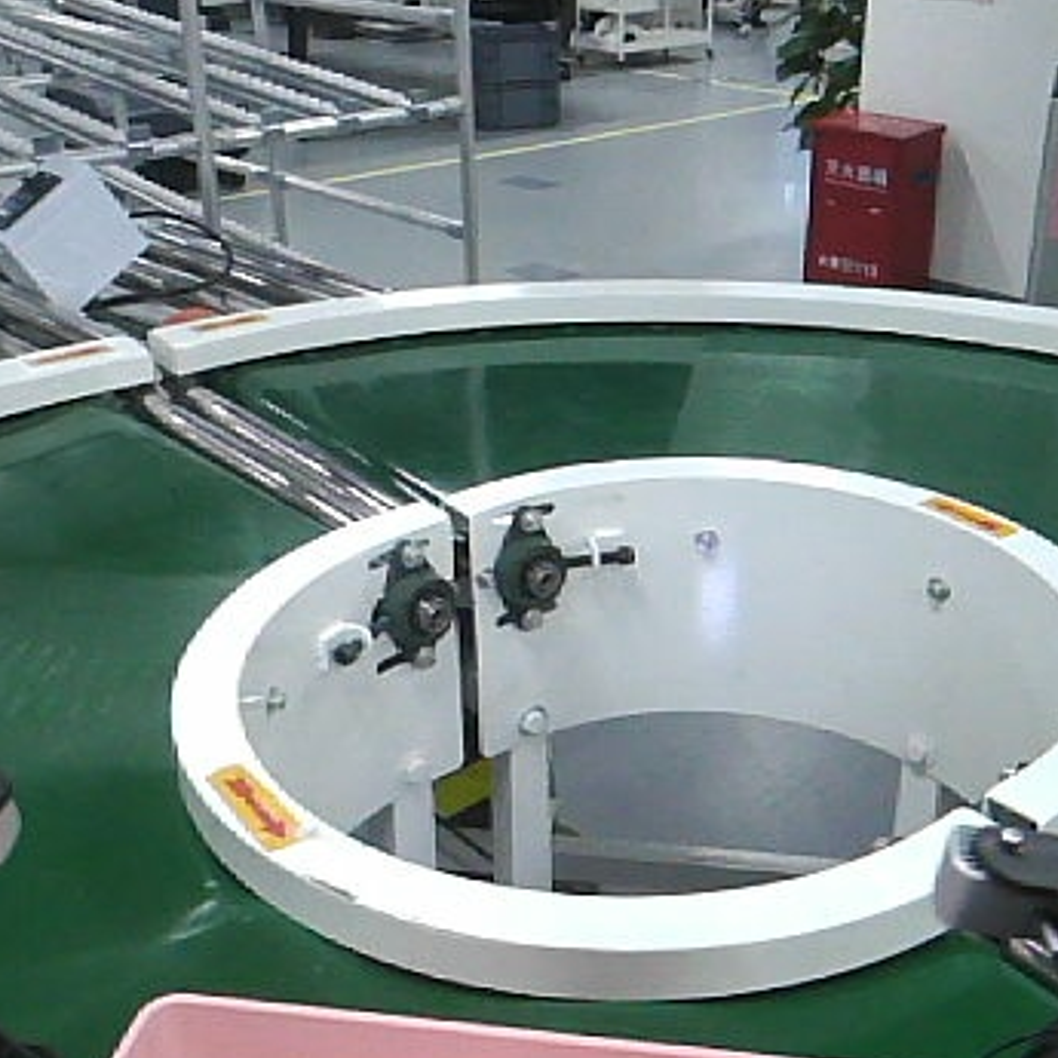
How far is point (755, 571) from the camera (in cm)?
127.2
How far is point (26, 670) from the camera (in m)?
1.046
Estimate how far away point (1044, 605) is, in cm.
107.6
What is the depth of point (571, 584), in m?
1.254
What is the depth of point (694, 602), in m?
1.293
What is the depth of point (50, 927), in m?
0.814
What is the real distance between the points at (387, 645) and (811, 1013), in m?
0.516
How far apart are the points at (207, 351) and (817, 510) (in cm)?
71.0
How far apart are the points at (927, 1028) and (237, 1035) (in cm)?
33.0
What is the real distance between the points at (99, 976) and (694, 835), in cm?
146.0
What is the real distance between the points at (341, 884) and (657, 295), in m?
1.092
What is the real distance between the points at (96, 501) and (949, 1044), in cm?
90.6
